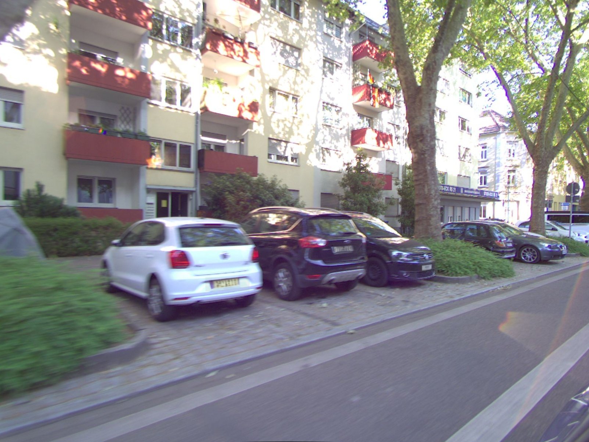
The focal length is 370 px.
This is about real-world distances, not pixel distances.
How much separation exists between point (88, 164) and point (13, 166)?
2.83m

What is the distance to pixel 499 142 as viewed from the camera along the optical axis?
4835 centimetres

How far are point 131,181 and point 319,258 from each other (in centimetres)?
1317

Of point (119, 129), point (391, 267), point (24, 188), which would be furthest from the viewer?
point (119, 129)

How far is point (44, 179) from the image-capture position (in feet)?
44.3

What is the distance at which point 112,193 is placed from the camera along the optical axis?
16418mm

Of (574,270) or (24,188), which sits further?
(24,188)

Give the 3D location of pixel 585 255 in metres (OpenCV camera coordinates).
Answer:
(12.35, 1.42, 15.72)

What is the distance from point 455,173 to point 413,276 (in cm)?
3070

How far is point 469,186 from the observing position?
33537 millimetres

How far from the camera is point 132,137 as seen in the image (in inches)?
584

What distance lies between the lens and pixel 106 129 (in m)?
14.1

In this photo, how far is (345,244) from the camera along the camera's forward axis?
660 cm

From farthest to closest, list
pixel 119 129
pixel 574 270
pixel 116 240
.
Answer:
pixel 119 129
pixel 574 270
pixel 116 240

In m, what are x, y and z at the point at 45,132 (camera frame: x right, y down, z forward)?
(-9.31, -3.17, 13.48)

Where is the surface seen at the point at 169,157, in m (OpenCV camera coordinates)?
(-6.73, -3.28, 19.61)

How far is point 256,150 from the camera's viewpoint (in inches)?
779

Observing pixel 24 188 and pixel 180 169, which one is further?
pixel 180 169

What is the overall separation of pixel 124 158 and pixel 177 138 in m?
3.02

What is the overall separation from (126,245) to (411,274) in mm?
5721

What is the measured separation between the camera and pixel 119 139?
47.6 ft

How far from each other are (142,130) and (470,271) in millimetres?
13454

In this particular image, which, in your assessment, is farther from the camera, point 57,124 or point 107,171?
point 107,171
